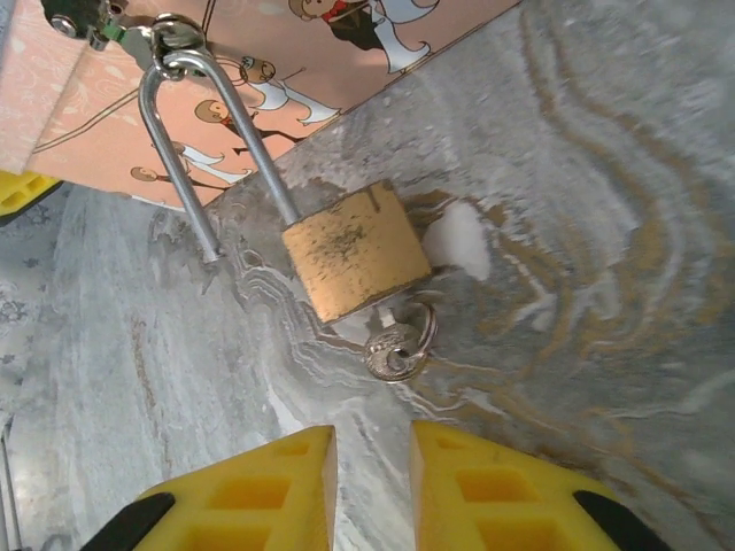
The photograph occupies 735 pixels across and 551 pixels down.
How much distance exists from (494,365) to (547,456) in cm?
2.0

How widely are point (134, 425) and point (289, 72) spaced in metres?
0.20

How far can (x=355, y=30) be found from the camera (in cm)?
11.5

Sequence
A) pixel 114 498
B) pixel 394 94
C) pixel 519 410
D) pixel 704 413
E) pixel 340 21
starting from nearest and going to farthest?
pixel 704 413
pixel 519 410
pixel 340 21
pixel 394 94
pixel 114 498

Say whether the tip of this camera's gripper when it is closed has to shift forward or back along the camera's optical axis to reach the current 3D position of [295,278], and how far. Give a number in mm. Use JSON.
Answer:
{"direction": "forward", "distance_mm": 59}

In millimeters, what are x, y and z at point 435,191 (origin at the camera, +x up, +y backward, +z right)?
(21, -115, 17)

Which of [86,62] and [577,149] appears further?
[86,62]

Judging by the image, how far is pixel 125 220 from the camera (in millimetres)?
311

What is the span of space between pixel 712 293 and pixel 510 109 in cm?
5.7

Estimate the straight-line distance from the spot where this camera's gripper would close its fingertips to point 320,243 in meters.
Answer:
0.05

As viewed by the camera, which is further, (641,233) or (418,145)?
(418,145)

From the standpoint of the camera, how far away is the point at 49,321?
44.1 cm

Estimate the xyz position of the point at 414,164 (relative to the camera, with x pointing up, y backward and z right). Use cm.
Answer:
(3.0, -12.2, 1.2)

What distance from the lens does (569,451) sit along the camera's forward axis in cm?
8.2

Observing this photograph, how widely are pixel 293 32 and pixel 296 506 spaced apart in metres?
0.11

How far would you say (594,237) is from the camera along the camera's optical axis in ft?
0.28

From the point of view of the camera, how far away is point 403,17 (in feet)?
0.37

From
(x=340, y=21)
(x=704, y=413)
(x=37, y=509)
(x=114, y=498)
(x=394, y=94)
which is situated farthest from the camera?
(x=37, y=509)

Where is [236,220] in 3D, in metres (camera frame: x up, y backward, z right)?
(0.023, -0.191, -0.057)

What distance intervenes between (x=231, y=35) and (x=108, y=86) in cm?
4.5

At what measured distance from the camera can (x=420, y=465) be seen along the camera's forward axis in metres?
0.07

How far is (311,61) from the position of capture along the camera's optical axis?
0.12 metres

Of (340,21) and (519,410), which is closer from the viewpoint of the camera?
(519,410)

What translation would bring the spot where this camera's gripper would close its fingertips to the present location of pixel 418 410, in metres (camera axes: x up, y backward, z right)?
(0.003, -0.014, 0.011)

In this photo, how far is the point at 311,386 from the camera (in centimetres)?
13.7

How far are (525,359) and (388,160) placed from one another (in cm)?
6.9

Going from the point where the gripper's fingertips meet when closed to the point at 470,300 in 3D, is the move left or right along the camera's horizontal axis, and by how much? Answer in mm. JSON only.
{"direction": "right", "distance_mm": 22}
